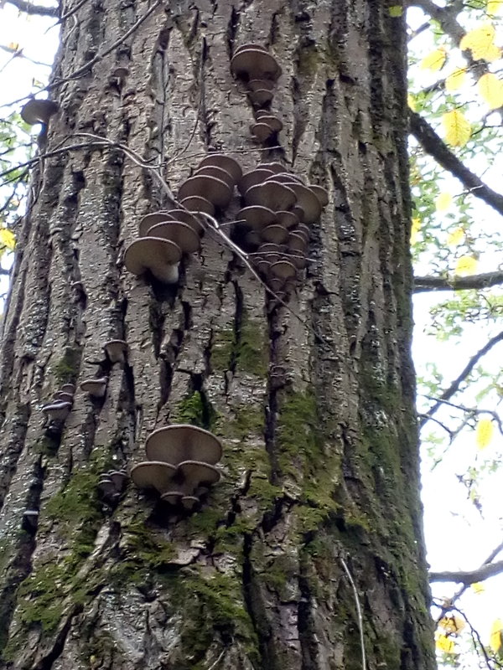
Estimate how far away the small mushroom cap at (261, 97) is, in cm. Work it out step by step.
Endpoints: (250, 95), (273, 95)
Real size ≈ 7.6 cm
Size in the image = 273 − 250 = 23 px
Focal length ≈ 790 px
Distance from the camera = focal length × real size ÷ size in the image = 790 × 7.6 ÷ 23 = 261.0 cm
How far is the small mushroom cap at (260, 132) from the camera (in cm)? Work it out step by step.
Endpoints: (253, 125), (268, 139)
Real size ≈ 6.3 cm
Size in the image = √((268 − 253)² + (139 − 125)²) = 21 px
Distance from the camera = focal length × real size ÷ size in the image = 790 × 6.3 ÷ 21 = 237.0 cm
